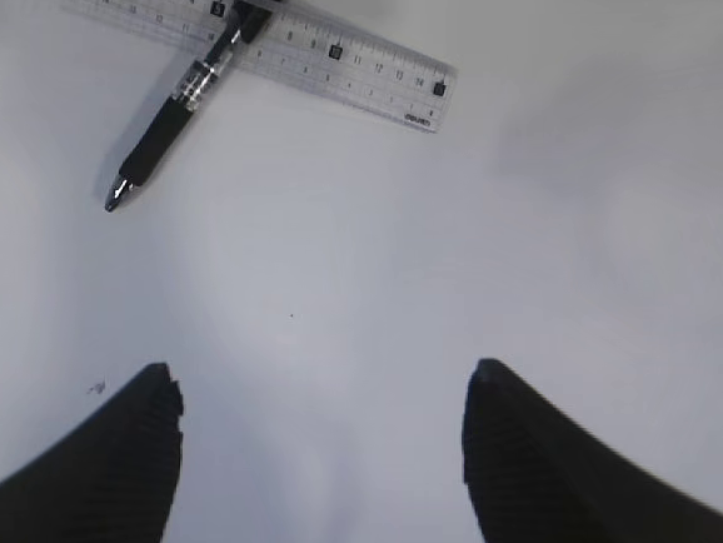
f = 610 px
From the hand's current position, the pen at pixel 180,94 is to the left.
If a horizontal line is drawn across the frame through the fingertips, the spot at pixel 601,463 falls below it.
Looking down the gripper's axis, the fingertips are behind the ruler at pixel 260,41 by 0.17 m.
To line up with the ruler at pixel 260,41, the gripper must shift left.
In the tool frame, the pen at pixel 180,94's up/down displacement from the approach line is 0.03 m up.
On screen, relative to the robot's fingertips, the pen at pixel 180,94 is higher.
